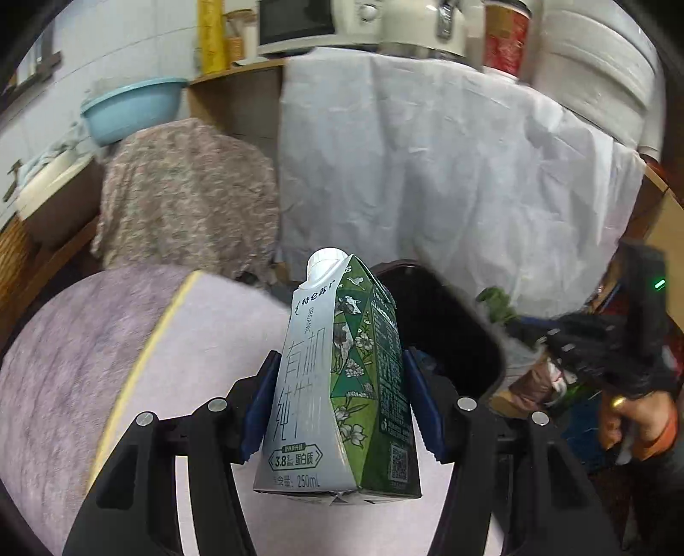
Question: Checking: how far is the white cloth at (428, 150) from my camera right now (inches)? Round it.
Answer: roughly 15 inches

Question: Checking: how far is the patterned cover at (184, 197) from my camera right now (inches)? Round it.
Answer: roughly 22 inches

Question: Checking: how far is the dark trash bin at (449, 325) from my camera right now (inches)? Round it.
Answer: roughly 19 inches

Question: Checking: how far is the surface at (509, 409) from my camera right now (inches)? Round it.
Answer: roughly 25 inches

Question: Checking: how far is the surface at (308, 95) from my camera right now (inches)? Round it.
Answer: roughly 17 inches

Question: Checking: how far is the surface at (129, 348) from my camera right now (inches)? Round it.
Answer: roughly 8 inches

